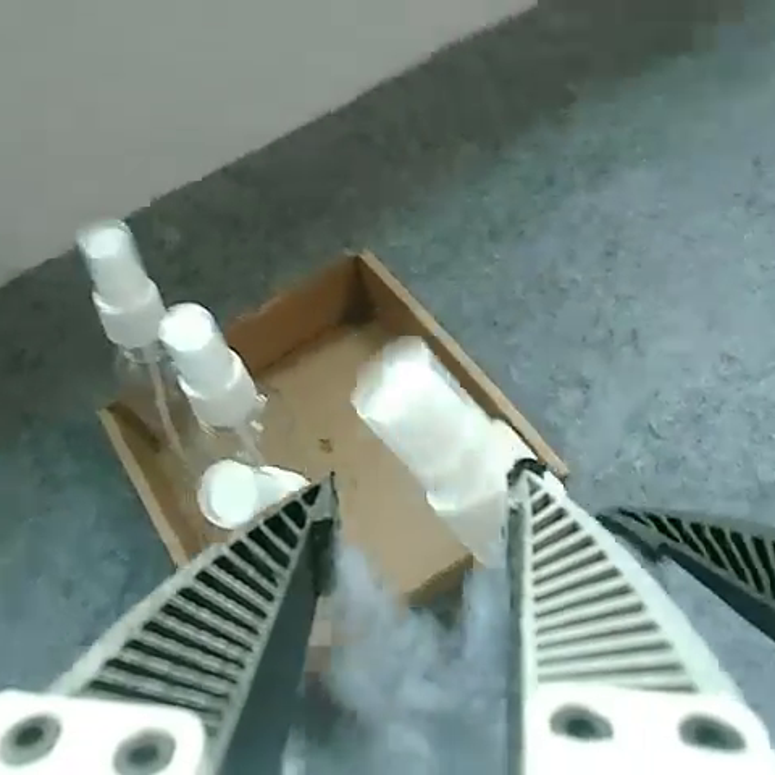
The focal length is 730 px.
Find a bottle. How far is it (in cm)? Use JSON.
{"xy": [459, 452], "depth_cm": 14.3}
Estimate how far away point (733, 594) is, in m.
0.152
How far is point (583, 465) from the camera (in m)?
0.336
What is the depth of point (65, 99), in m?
0.394
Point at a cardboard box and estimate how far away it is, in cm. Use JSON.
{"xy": [304, 346], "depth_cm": 38.9}
